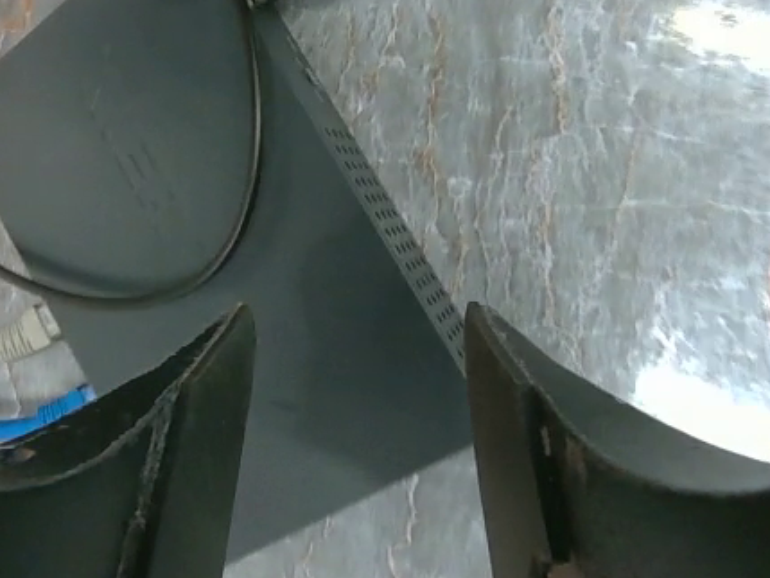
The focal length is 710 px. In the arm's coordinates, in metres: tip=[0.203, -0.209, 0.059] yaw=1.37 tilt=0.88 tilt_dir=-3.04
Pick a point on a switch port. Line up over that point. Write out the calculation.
Switch port: at (388, 219)
Where the gripper would land: (394, 307)
Gap right in the image ≈ -0.005 m
Gap up in the image ≈ 0.020 m
Image right, in the arm's axes = (cos(yaw), sin(yaw)) = (cos(1.37), sin(1.37)) = (0.199, 0.980)
Image up, in the arm's axes = (-sin(yaw), cos(yaw)) = (-0.980, 0.199)
Move = gap right * image right + gap up * image up = -0.005 * (0.199, 0.980) + 0.020 * (-0.980, 0.199) = (-0.021, -0.001) m
Goal = tip + move = (0.203, -0.209) + (-0.021, -0.001) = (0.182, -0.210) m
Length of the move = sqrt((-0.021)^2 + (-0.001)^2) = 0.021 m
Lined up already (within 0.02 m)? 0.021 >= 0.02, so no
